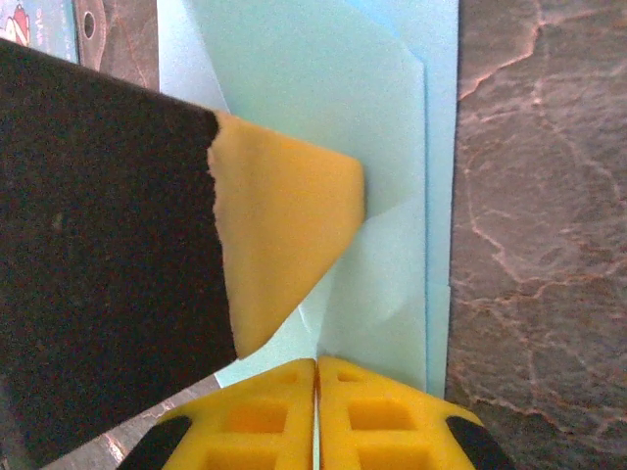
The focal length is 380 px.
Prompt: hey which is further back, the spot at pixel (486, 276) or the spot at pixel (187, 78)
Response: the spot at pixel (187, 78)

Prompt: i need the depth for the spot at pixel (460, 255)
[mm]
Response: approximately 71 mm

Prompt: What's the distance to the spot at pixel (346, 204) from the camera position? [mm]
Response: approximately 73 mm

Prompt: Distance to the spot at pixel (342, 319) exceeds distance to the spot at pixel (236, 411) by how much? [mm]
Response: approximately 20 mm

